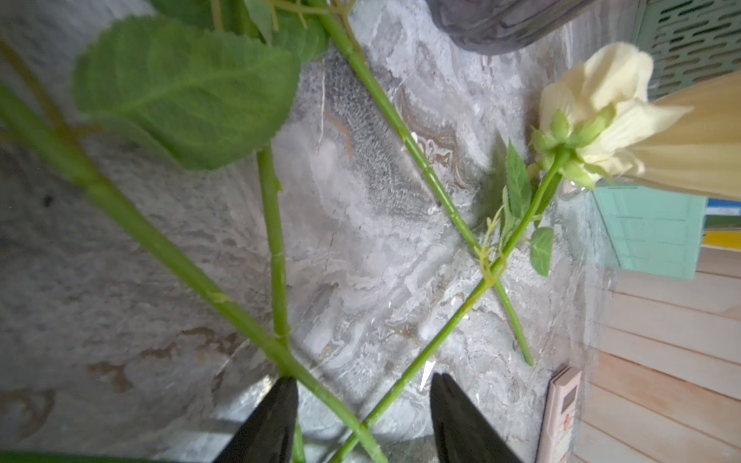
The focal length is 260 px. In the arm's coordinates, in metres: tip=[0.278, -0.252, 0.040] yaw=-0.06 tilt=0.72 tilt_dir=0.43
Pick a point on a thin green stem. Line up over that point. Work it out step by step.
Thin green stem: at (58, 151)
Where the gripper would land: (328, 350)
Error right in the picture ≈ -0.072 m
Error up in the picture ≈ 0.074 m
Picture right, in the arm's axes = (cos(yaw), sin(yaw)) = (cos(-0.06), sin(-0.06)) = (0.998, -0.060)
Picture up, in the arm's axes = (-sin(yaw), cos(yaw)) = (0.060, 0.998)
Move = error right × picture right + error up × picture up = -0.072 × (0.998, -0.060) + 0.074 × (0.060, 0.998) = (-0.067, 0.078) m
Target = tip + move = (0.278, -0.252) + (-0.067, 0.078) = (0.211, -0.174) m
Distance to move = √((-0.067)² + 0.078²) = 0.103 m
Lined up to begin with (within 0.02 m)? 0.103 ≥ 0.02, so no
